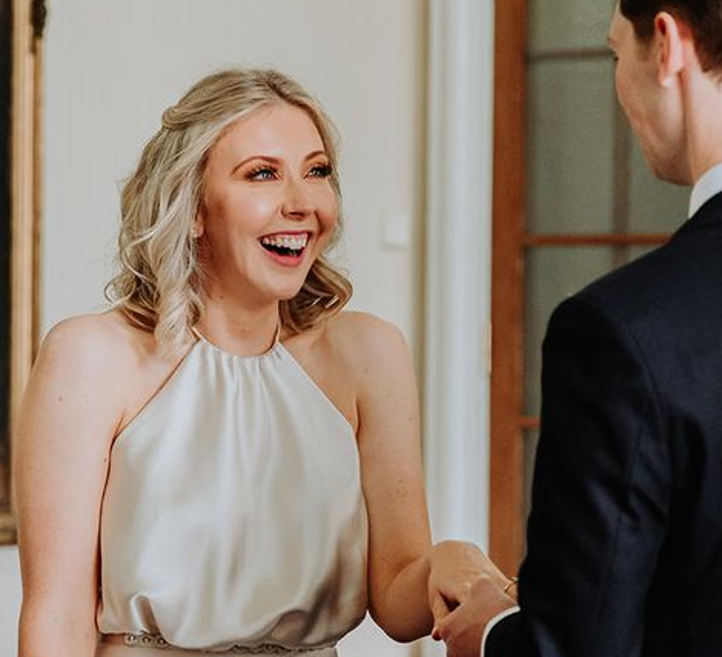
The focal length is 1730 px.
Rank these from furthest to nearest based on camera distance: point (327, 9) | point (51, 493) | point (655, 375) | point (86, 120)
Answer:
point (327, 9) → point (86, 120) → point (51, 493) → point (655, 375)

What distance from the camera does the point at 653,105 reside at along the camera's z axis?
6.34 ft

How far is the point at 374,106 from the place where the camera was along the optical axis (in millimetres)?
5406

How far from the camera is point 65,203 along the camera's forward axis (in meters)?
4.33

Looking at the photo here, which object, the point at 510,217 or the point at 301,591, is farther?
the point at 510,217

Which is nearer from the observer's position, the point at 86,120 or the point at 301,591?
the point at 301,591

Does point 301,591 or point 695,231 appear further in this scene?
point 301,591

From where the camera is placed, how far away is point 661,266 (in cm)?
186

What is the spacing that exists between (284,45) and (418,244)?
840 mm

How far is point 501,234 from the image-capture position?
5426mm

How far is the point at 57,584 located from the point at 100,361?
1.03ft

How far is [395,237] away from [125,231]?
2.91 meters

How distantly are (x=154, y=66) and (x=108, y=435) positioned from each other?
2317 mm

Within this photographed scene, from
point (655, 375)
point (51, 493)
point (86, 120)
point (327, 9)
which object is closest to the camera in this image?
point (655, 375)

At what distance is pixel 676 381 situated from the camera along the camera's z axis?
5.89 feet

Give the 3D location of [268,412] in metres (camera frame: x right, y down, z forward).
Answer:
(-0.14, 0.12, 2.58)

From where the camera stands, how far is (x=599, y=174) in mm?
5302

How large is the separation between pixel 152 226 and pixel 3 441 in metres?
1.75

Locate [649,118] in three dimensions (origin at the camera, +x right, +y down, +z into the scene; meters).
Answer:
(0.32, -0.24, 1.95)

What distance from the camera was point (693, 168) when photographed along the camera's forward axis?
6.31ft

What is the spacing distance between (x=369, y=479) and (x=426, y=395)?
2.84 m

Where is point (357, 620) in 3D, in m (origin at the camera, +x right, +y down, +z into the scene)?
(-0.01, 0.43, 2.58)

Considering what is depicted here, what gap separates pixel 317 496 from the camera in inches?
101
